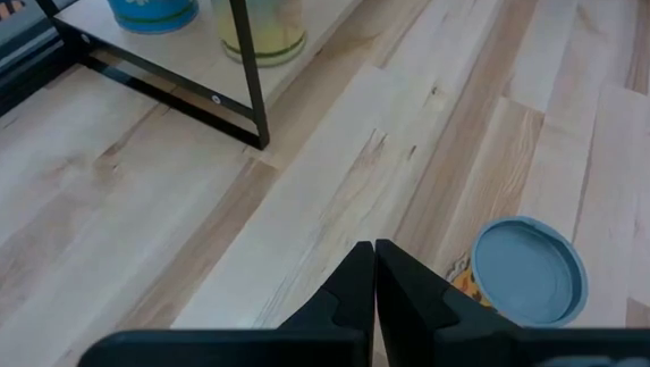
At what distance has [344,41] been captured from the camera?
1.238 ft

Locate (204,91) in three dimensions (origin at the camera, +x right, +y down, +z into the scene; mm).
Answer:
(-89, -68, 278)

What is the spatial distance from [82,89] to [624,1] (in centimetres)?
60.5

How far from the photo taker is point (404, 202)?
0.280 metres

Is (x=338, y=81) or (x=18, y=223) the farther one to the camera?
(x=338, y=81)

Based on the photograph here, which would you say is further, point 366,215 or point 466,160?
point 466,160

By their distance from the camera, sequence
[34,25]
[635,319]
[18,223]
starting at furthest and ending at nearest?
[34,25]
[18,223]
[635,319]

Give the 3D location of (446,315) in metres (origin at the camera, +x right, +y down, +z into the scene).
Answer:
(0.021, 0.022, 0.061)

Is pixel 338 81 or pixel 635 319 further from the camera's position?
pixel 338 81

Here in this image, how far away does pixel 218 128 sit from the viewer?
311mm

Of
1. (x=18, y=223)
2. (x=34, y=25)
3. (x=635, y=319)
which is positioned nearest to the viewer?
(x=635, y=319)

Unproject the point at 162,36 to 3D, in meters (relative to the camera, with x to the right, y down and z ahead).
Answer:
(-0.130, -0.117, 0.301)

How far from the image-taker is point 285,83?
287 mm

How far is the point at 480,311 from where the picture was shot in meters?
0.062

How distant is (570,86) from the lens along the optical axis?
0.356 metres

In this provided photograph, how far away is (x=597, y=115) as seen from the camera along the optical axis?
0.337 metres

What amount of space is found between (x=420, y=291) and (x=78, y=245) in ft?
0.861

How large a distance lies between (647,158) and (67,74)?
52.2 centimetres

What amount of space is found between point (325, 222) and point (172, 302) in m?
0.114

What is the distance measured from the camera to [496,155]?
30.8cm

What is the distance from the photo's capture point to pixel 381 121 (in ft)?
1.059

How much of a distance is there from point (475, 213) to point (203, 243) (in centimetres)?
20.3

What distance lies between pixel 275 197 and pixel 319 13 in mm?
170
